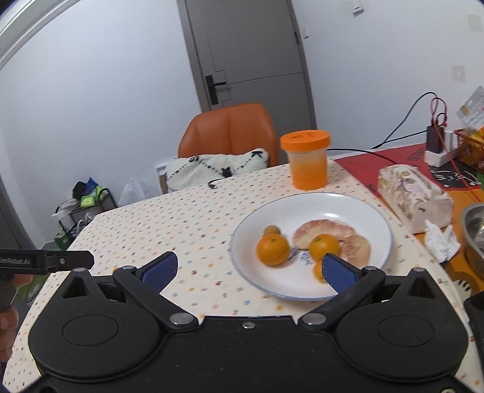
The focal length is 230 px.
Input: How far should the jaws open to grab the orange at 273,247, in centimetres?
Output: 4.1 centimetres
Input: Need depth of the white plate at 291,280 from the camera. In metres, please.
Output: 0.258 metres
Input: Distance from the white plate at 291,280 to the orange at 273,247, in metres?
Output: 0.046 metres
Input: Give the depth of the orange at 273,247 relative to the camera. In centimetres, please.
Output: 27.1 centimetres
